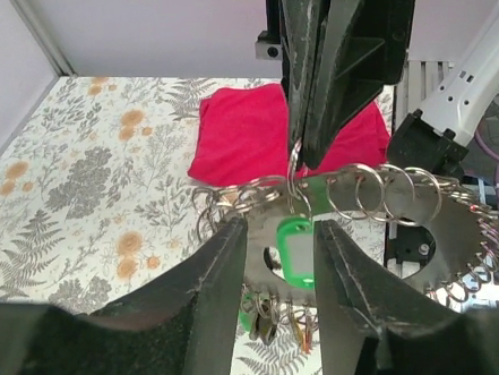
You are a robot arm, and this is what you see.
Operator: What's the approach distance from the fingertips to the green key tag at x=293, y=236? Roughly is fine.
Robot: approx. 1 cm
Operator: Can you confirm the jaws are lined up with the green key tag at x=293, y=236 to within 1 cm? (yes/no)
Robot: no
